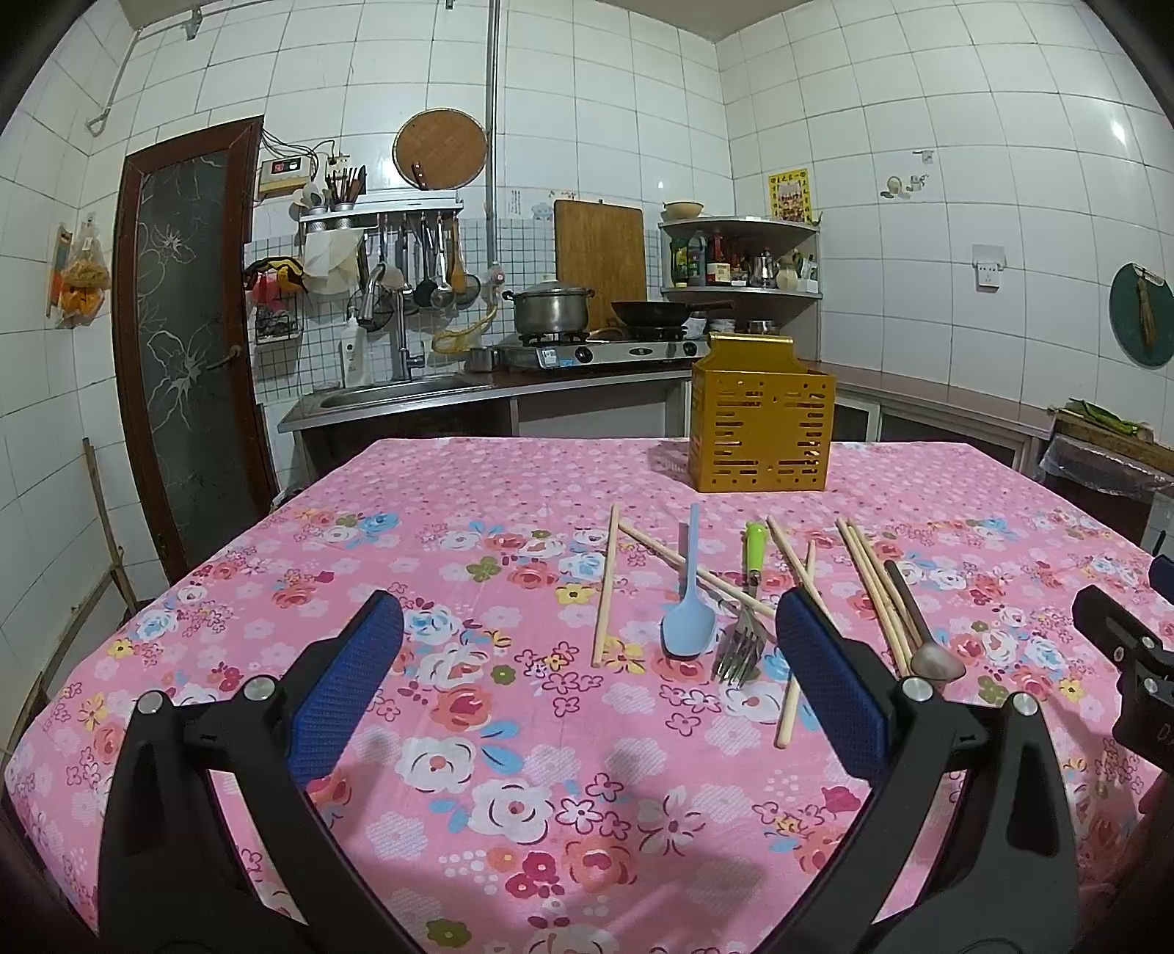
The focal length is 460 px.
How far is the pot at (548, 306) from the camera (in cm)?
148.7
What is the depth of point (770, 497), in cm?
44.5
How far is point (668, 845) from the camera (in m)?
0.127
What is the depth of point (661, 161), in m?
1.798
